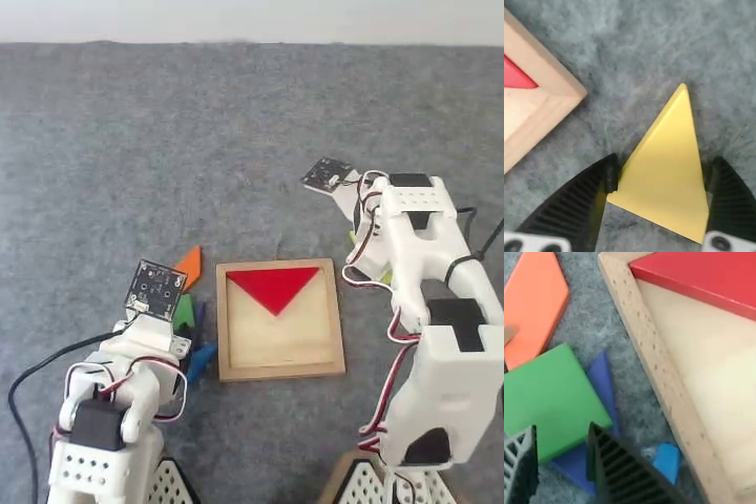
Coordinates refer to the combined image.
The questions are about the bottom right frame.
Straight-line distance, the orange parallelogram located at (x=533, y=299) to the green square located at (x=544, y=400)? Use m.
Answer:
0.046
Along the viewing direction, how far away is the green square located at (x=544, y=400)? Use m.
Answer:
0.134
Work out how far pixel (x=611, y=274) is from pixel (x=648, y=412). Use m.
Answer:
0.059
